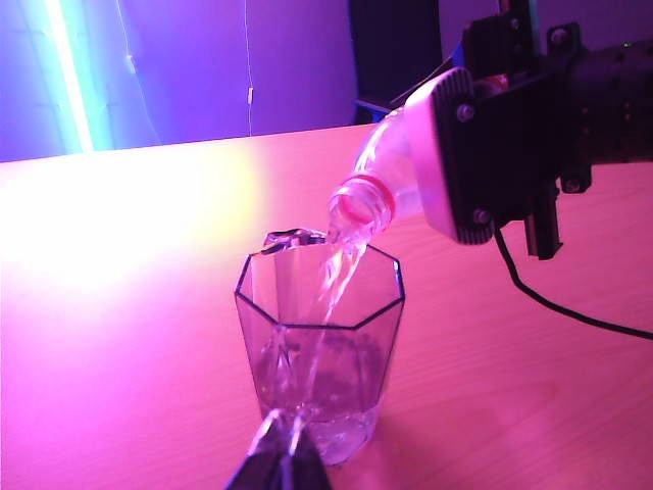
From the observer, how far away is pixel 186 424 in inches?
10.68

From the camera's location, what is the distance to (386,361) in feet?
0.727

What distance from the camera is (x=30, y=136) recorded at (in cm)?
164.3

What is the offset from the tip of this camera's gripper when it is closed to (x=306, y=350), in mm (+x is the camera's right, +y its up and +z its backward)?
(-3, -7, -103)

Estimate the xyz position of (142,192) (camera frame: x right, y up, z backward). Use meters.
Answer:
(-0.230, 0.064, -0.554)

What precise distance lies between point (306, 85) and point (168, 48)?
54.8 cm

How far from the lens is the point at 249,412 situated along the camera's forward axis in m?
0.279

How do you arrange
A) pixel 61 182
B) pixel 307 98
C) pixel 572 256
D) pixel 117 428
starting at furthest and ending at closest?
pixel 307 98 > pixel 61 182 > pixel 572 256 > pixel 117 428

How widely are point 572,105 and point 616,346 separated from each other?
0.200 meters

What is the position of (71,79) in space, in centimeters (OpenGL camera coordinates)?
(-91.5, 58.1, -161.8)

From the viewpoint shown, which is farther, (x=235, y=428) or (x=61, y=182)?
(x=61, y=182)

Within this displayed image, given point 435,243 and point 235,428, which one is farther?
point 435,243

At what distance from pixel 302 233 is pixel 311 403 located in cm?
9.4

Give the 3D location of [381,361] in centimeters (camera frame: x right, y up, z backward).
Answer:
(2.2, -5.4, -21.8)

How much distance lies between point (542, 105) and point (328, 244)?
127 millimetres

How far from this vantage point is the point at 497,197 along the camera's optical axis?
0.717 ft

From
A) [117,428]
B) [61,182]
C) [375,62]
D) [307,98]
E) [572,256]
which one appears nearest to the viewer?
[117,428]

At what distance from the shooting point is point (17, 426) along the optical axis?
10.51 inches

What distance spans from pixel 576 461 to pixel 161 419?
0.236 metres

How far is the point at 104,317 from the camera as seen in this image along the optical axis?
35.3 cm

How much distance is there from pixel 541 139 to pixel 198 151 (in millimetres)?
553

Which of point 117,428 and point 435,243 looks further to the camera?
point 435,243

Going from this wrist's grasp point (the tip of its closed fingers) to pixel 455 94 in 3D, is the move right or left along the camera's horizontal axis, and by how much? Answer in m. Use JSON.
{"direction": "right", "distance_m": 0.061}

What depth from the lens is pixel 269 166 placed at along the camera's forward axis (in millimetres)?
634

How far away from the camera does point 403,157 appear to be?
0.231 m

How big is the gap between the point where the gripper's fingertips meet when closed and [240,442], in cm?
18.7

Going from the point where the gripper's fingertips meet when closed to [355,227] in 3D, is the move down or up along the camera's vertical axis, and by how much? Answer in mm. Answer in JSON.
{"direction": "up", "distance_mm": 48}
